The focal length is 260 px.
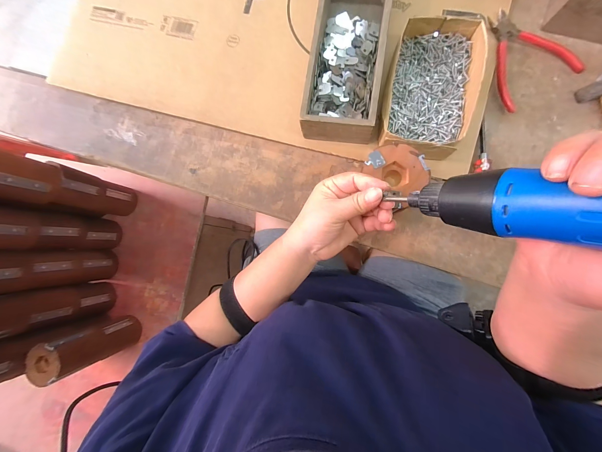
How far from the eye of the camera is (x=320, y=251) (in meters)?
0.266

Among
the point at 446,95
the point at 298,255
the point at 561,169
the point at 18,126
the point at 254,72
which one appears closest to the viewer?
the point at 561,169

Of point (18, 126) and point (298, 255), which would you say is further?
point (18, 126)

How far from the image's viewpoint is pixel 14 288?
46.5 cm

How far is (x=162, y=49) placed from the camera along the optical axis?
0.442m

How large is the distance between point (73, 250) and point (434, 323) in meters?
0.721

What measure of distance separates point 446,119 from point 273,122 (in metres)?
0.253

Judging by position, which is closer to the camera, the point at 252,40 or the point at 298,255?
the point at 298,255

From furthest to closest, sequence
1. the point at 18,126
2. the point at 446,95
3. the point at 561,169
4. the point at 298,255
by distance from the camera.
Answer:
the point at 18,126, the point at 446,95, the point at 298,255, the point at 561,169

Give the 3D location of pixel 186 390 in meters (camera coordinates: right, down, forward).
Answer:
(-0.091, 0.131, 0.203)

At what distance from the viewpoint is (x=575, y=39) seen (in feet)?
1.266

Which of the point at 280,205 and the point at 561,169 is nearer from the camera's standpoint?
the point at 561,169

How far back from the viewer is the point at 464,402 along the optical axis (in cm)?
16.7

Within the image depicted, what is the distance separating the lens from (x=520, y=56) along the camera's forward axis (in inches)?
15.17

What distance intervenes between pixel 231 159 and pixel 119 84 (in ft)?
0.765

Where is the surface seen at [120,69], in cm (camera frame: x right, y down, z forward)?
(-31.2, -27.1, 44.2)

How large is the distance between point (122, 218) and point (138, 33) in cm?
46.9

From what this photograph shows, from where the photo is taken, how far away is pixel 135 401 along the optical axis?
0.636ft

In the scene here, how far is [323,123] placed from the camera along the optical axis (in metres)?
0.347

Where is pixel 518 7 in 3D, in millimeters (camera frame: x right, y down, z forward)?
(342, -343, 401)

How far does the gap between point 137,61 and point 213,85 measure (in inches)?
5.67

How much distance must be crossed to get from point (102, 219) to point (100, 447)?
0.695 metres

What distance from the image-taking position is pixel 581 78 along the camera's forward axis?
1.217ft
